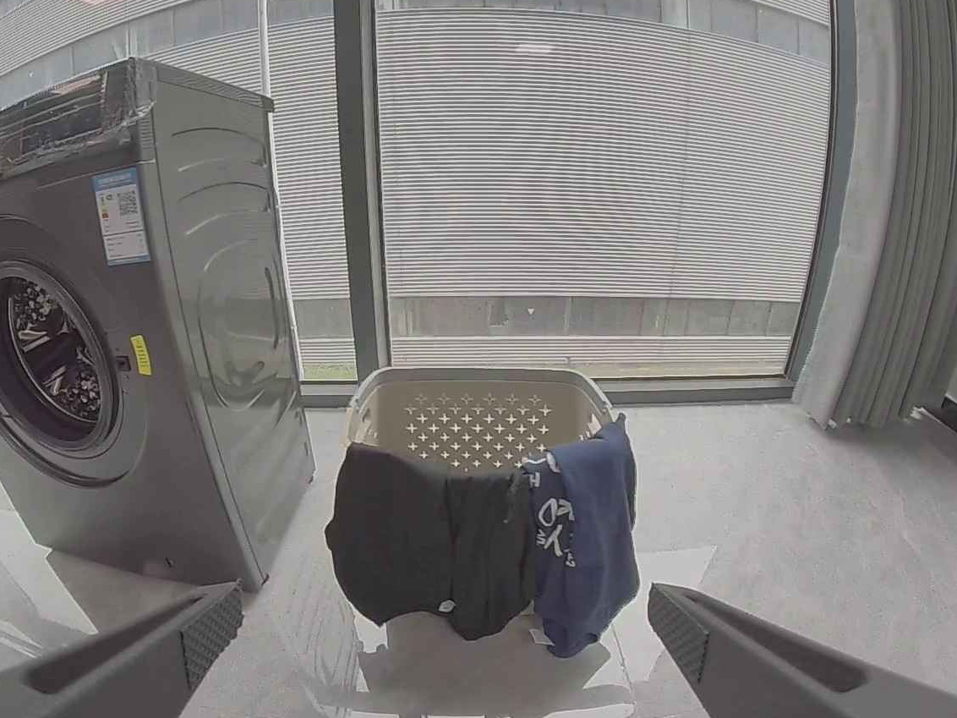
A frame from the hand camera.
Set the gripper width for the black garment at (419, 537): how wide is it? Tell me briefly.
Around 10.6 inches across.
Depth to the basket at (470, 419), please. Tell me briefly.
Roughly 30.9 inches from the viewpoint.
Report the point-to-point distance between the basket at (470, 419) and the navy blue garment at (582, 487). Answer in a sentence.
They're about 12.5 inches apart.
